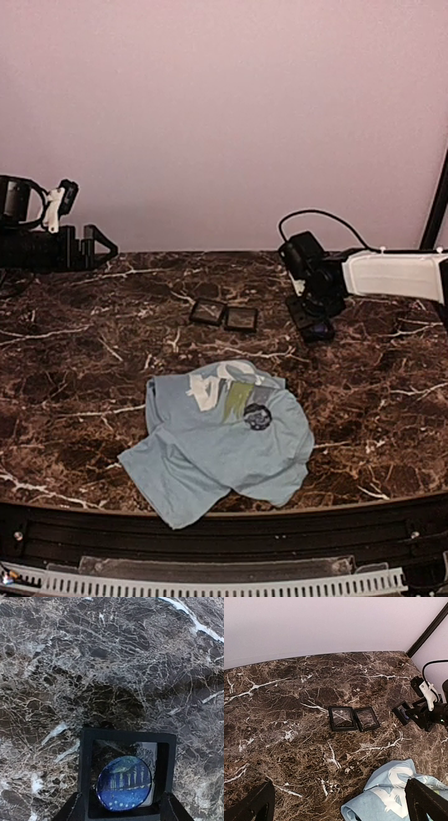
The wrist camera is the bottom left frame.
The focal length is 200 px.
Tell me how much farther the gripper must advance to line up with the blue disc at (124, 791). about 2.8 centimetres
